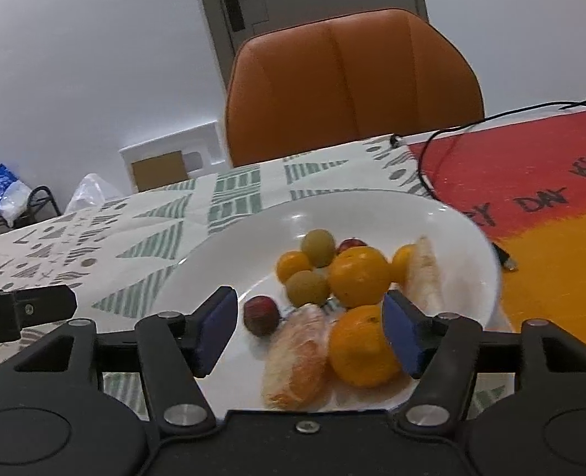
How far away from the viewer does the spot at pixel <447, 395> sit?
Roughly 6.3 cm
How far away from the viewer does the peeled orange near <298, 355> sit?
Roughly 20.6 cm
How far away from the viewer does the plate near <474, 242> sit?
Roughly 22.7 cm
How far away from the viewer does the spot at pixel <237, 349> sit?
Roughly 24.8 cm
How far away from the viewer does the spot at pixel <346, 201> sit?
Roughly 31.2 cm
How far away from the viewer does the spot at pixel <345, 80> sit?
Roughly 74.5 cm
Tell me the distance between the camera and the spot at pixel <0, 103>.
Roughly 156.0 cm
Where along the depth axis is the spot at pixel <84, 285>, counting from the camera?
Roughly 35.6 cm
